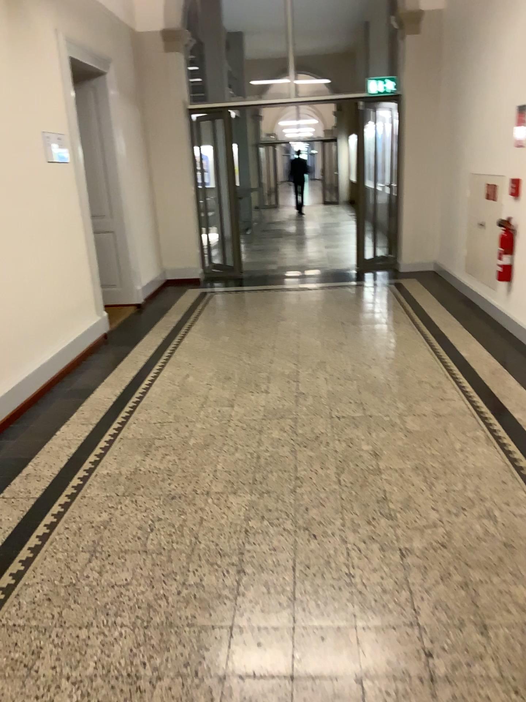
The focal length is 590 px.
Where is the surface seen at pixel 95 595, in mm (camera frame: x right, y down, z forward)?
(-600, 877, 2090)

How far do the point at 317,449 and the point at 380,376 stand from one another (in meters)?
1.14

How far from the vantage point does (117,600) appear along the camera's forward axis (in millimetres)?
2059

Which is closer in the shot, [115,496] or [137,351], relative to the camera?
[115,496]

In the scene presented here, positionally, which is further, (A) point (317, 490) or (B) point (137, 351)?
(B) point (137, 351)

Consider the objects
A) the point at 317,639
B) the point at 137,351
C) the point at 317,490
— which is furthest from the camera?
the point at 137,351

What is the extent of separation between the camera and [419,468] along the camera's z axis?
111 inches

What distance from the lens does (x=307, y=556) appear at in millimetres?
2234

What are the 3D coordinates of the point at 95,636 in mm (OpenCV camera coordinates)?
(-547, 934, 1907)

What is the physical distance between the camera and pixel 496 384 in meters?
3.73

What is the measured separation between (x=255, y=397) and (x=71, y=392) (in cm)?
131

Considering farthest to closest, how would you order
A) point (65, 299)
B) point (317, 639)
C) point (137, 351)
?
point (137, 351)
point (65, 299)
point (317, 639)

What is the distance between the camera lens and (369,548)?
2.26 m

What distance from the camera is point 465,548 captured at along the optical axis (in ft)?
7.32

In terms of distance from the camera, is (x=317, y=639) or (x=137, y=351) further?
(x=137, y=351)

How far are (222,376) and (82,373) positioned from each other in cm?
111

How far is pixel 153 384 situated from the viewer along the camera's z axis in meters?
4.13

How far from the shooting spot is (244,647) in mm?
1833

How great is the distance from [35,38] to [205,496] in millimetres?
3576

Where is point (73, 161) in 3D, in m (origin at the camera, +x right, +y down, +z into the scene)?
(-1.56, -1.53, 4.81)

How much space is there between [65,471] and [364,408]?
1721mm

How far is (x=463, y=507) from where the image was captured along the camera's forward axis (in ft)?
8.15

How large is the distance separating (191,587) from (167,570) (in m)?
0.14
